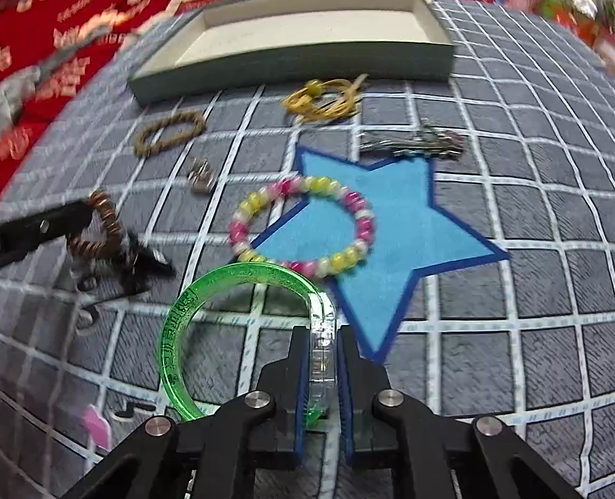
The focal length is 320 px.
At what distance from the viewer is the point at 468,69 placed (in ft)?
0.757

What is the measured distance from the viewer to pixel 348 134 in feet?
0.641

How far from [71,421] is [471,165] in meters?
0.271

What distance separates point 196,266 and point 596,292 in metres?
0.214

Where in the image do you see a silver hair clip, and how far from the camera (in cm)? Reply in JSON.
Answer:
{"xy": [413, 143], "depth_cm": 17.9}

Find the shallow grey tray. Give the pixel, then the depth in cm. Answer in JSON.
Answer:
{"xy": [298, 58], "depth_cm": 21.9}

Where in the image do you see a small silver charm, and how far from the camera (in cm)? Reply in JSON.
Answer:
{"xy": [202, 176], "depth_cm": 18.9}

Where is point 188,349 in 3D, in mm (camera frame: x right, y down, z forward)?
(-55, 46, 137)

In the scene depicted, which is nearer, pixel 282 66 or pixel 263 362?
pixel 263 362

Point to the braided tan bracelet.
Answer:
(170,132)

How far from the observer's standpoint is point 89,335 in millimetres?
147

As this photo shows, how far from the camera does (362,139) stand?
0.627 feet

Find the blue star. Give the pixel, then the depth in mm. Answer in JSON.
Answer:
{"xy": [398, 243], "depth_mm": 151}

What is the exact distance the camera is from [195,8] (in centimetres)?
124.5

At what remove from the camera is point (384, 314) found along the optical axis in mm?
134

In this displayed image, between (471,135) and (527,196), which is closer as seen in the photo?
(527,196)

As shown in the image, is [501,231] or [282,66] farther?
[282,66]

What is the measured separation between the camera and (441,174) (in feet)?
0.556

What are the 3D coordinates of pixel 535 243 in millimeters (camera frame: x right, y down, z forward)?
(119, -4, 139)

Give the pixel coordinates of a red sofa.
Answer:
(13, 54)

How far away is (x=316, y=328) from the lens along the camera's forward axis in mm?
117

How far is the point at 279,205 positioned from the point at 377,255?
0.060 meters

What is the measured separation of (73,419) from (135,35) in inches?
51.83
